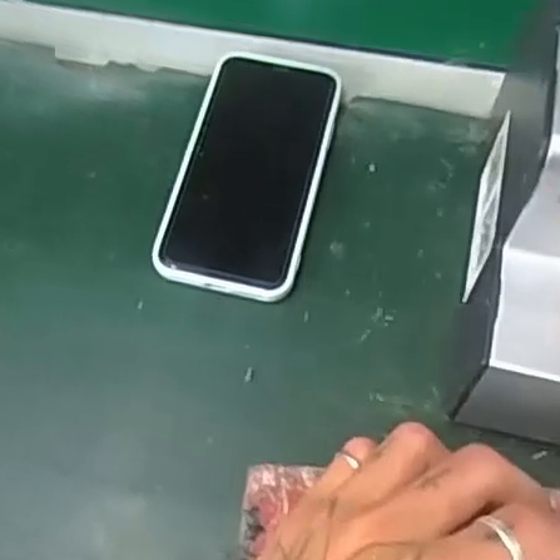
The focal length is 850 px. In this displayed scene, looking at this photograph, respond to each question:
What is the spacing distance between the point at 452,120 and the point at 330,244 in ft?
0.352

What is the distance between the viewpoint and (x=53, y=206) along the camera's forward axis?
0.451 metres

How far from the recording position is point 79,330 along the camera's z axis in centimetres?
42.5

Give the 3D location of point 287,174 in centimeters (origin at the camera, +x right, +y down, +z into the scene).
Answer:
(0.4, -5.7, 45.4)

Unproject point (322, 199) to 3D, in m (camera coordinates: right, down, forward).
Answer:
(0.023, -0.043, 0.456)

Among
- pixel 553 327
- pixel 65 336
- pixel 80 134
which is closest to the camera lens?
pixel 553 327

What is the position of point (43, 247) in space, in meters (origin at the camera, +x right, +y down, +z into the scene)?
(-0.124, -0.017, 0.442)

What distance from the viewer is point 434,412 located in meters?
0.406

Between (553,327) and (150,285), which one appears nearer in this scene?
(553,327)

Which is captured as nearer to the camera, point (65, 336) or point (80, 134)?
point (65, 336)

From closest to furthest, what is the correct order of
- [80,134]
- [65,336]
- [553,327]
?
[553,327]
[65,336]
[80,134]

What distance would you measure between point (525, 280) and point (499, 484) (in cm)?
8.5

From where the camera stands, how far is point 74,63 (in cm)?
49.2

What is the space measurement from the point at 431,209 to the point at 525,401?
13.6cm

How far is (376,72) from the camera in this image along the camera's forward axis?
49.2 cm

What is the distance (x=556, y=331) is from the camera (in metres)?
0.344

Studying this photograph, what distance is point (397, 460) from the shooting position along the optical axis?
0.315 meters

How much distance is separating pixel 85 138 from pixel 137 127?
29 mm

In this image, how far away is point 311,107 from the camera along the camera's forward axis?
0.469 metres

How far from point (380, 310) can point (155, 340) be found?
115mm

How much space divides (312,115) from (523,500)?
9.45 inches

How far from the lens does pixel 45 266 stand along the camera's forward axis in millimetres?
438
